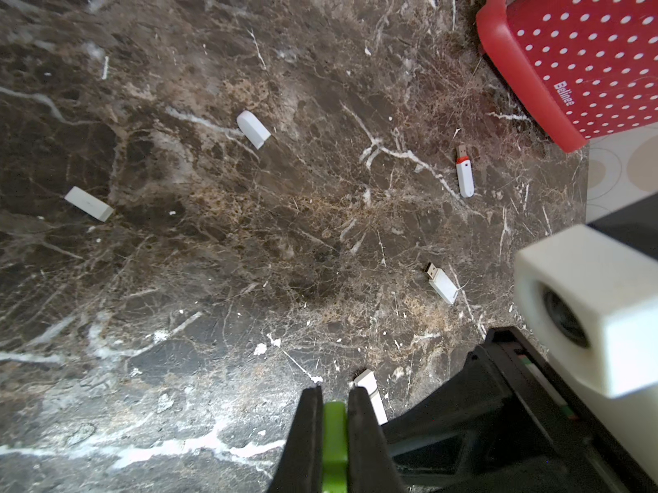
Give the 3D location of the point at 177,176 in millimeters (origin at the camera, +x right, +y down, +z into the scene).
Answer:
(-94, -41, 173)

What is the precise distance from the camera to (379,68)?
25.5cm

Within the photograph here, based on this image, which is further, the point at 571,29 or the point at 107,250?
the point at 571,29

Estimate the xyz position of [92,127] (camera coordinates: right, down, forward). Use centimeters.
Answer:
(-12.9, -6.1, 15.2)

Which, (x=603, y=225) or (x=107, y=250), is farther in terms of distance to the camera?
(x=107, y=250)

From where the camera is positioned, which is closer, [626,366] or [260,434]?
[626,366]

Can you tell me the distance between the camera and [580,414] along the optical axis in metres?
0.10

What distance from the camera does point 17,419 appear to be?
0.14 meters

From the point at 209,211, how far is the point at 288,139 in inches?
3.05

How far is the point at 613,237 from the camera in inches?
2.80

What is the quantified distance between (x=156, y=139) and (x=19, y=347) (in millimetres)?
121

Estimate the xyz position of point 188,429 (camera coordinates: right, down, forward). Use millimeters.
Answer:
(-90, 110, 177)

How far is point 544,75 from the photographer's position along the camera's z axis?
32.7 centimetres

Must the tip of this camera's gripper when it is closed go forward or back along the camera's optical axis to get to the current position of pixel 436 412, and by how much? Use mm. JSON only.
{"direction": "forward", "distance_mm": 24}

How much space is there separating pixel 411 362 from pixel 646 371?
9.18 inches

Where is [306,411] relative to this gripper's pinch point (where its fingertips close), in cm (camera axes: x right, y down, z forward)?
(-0.8, -0.6, -1.5)

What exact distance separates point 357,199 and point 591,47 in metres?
0.30

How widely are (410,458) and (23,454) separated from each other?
192 millimetres

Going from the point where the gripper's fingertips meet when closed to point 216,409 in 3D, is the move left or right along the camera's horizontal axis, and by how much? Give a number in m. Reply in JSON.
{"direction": "left", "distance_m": 0.077}

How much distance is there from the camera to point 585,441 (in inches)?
3.89

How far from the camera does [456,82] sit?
314 mm

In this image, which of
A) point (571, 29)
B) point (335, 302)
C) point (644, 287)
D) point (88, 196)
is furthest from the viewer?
point (571, 29)

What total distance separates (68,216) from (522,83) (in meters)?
0.46

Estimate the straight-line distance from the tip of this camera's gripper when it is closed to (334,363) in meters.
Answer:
0.14

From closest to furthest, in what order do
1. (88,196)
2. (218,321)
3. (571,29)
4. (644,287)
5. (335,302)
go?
(644,287) → (88,196) → (218,321) → (335,302) → (571,29)

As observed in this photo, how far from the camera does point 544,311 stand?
0.08m

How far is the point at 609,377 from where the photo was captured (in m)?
0.07
